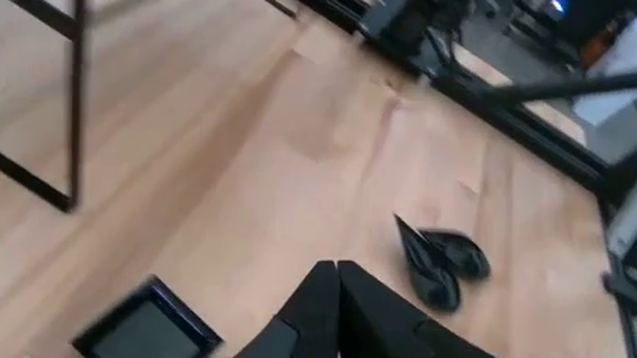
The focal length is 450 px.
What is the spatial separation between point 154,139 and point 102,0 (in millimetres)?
166

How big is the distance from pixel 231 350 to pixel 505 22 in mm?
4085

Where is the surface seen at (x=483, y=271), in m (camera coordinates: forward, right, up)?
(0.433, 0.158, -0.089)

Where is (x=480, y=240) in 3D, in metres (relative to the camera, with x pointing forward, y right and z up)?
(0.476, 0.170, -0.065)

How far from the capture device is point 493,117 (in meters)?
0.646

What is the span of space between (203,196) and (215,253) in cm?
5.1

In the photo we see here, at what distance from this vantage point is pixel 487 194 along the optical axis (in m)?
0.537

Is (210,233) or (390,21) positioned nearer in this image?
(210,233)

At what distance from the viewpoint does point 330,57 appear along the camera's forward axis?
570mm

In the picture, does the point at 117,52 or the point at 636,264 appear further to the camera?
the point at 636,264

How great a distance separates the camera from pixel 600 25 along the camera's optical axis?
11.542 feet

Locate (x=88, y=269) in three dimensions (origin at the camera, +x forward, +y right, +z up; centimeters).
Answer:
(27.5, -14.7, -5.8)

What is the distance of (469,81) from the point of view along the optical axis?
2.126ft

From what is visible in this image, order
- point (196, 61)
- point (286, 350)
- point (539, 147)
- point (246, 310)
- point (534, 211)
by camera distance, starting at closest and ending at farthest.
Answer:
point (286, 350), point (246, 310), point (196, 61), point (534, 211), point (539, 147)

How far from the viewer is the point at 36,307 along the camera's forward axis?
0.814 feet

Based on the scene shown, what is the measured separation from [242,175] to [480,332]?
251mm

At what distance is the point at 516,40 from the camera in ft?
11.955

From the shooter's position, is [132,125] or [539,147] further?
[539,147]

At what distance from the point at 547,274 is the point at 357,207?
23.7 cm

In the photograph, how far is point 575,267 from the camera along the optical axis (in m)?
0.525

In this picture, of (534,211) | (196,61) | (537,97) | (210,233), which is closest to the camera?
(210,233)

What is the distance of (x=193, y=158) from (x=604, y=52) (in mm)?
3916

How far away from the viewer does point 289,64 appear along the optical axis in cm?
52.0
